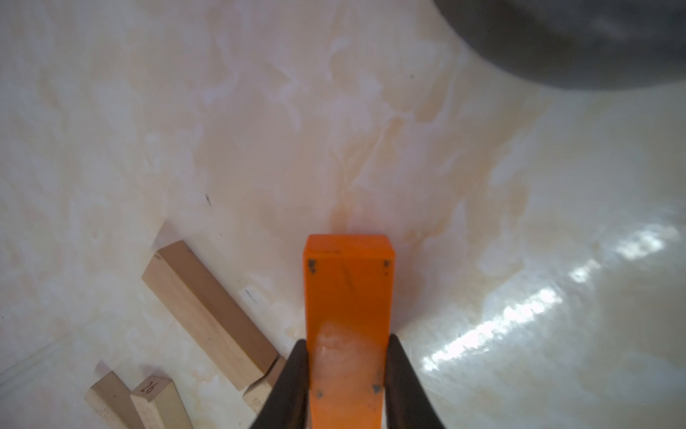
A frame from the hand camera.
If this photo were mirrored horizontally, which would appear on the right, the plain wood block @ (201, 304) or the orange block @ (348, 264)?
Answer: the plain wood block
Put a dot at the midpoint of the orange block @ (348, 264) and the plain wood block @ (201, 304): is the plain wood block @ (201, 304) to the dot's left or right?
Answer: left
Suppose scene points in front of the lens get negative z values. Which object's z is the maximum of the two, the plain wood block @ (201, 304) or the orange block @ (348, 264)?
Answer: the orange block
